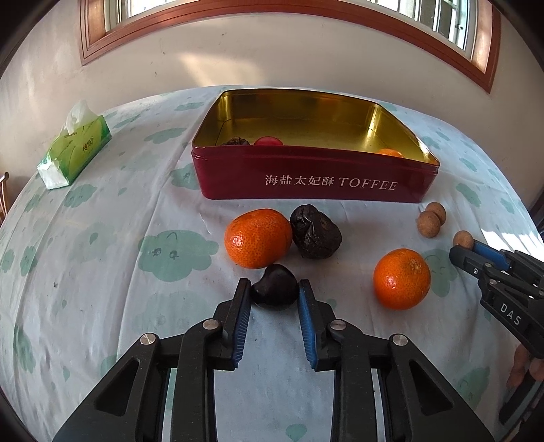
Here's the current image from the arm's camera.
What depth would a depth sensor at the camera report for the spot at pixel (320,312)?
[A] 9 centimetres
[B] 5 centimetres

A

Which of the spot at pixel (262,101) or the spot at pixel (104,320) is the shorter distance from the camera?
[A] the spot at pixel (104,320)
[B] the spot at pixel (262,101)

A

What's the camera's distance to the spot at pixel (265,52)?
[A] 21 centimetres
[B] 43 centimetres

B

What's the depth to the spot at pixel (424,328)?
[A] 7 centimetres
[B] 11 centimetres

B

Checking: how far is the spot at pixel (292,325) from my camera right now?
[A] 5 centimetres
[B] 7 centimetres
[C] 18 centimetres
[D] 12 centimetres

D

What is the distance between the camera and the spot at pixel (380,191)?
[A] 17 centimetres
[B] 41 centimetres
[C] 62 centimetres
[D] 27 centimetres

A

